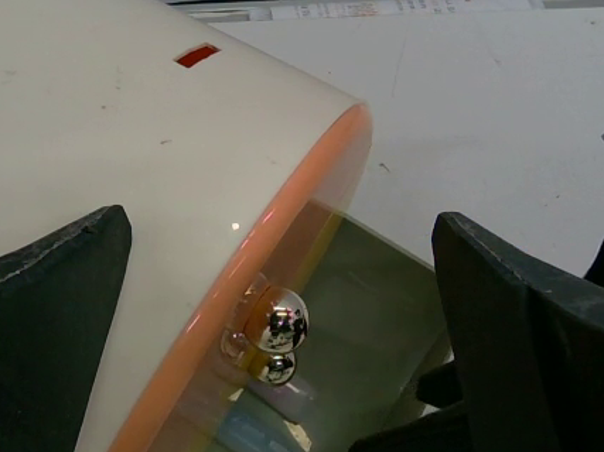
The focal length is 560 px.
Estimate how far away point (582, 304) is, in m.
0.083
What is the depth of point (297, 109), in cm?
18.9
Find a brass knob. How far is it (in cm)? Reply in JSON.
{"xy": [273, 370], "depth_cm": 24.1}
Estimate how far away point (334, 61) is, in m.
0.514
